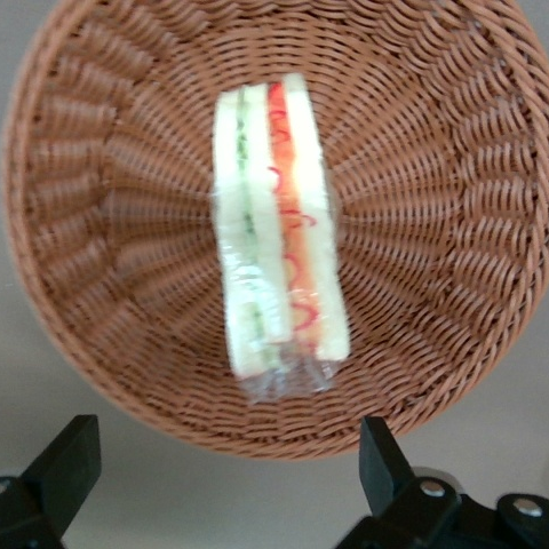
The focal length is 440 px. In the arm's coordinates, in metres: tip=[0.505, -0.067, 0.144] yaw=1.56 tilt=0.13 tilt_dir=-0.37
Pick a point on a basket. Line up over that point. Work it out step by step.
Basket: at (447, 229)
Where the gripper would land: (256, 296)
Offset right in the picture ≈ 0.117 m
Offset up in the picture ≈ 0.049 m
Picture right, in the arm's axes = (cos(yaw), sin(yaw)) = (cos(1.56), sin(1.56)) = (0.011, 1.000)
Picture up, in the arm's axes = (-sin(yaw), cos(yaw)) = (-1.000, 0.011)
Move = offset right × picture right + offset up × picture up = 0.117 × (0.011, 1.000) + 0.049 × (-1.000, 0.011) = (-0.048, 0.118) m
New position = tip + move = (0.505, -0.067) + (-0.048, 0.118) = (0.457, 0.051) m
Distance to move = √((-0.048)² + 0.118²) = 0.127 m
Lined up to begin with (within 0.02 m)? 0.127 ≥ 0.02, so no
